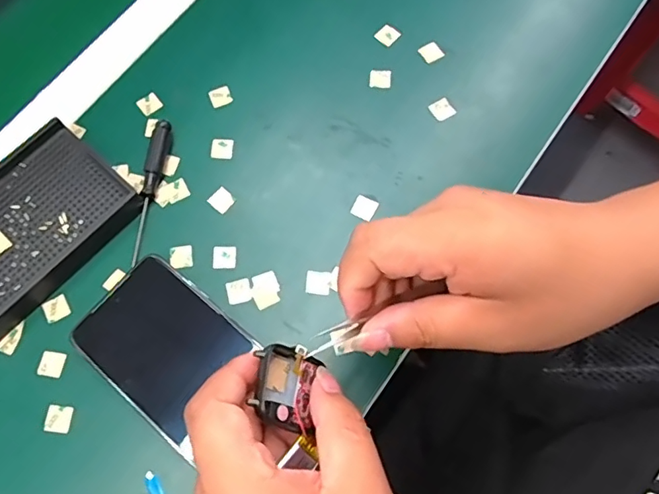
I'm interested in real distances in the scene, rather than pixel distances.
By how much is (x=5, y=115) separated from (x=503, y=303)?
1.031 metres

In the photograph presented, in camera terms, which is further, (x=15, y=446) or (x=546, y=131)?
(x=546, y=131)

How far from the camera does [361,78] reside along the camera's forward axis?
0.407 metres

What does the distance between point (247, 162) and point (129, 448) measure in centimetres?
20.9

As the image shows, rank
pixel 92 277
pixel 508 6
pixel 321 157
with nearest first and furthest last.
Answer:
pixel 92 277
pixel 321 157
pixel 508 6

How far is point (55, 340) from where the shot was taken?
1.089ft

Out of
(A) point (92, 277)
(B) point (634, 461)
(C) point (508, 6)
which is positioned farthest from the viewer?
(C) point (508, 6)

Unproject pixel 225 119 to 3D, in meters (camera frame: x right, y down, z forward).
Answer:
(-0.080, -0.097, 0.389)

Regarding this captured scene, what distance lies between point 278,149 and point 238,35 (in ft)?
0.348

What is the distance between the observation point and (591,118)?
47.61 inches

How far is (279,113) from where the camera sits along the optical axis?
0.393 metres

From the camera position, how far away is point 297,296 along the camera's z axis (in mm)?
346

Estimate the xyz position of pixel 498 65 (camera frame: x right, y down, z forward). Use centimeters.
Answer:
(13.3, -14.3, 41.9)

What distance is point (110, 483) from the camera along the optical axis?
30.6cm

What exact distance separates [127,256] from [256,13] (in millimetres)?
224

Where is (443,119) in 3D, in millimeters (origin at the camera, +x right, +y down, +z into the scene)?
(85, -96, 395)

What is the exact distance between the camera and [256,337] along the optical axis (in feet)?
1.096

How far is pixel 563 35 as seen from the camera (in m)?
0.428

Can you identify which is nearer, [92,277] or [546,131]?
[92,277]

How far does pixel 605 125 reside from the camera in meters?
1.207

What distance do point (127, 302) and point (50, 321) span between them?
59 millimetres

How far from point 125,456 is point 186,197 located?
0.176 metres

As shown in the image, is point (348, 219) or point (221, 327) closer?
point (221, 327)
